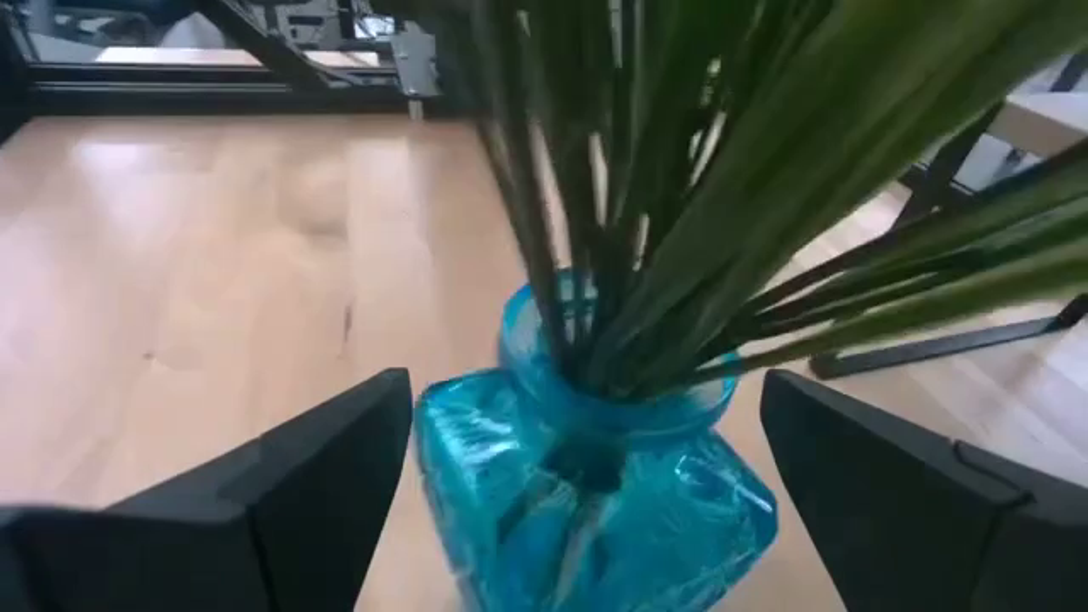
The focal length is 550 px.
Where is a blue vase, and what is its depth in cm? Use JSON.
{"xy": [602, 509], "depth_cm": 11.1}
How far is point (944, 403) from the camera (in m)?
0.280
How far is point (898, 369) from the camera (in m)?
0.297
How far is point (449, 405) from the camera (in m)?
0.130
